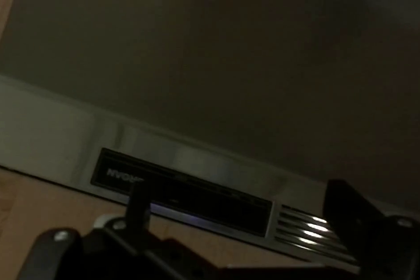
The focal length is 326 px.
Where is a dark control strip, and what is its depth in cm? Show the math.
Pixel: (198, 200)
Opposite edges: (96, 165), (268, 220)
Apparent size = √((268 − 96)² + (220 − 165)²) = 181 px
True size ≈ 15.0 cm
Distance from the camera = focal length × true size ÷ apparent size = 326 × 15.0 ÷ 181 = 27.0 cm
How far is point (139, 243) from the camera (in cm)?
10.2
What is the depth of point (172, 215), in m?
0.27
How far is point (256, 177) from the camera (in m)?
0.28
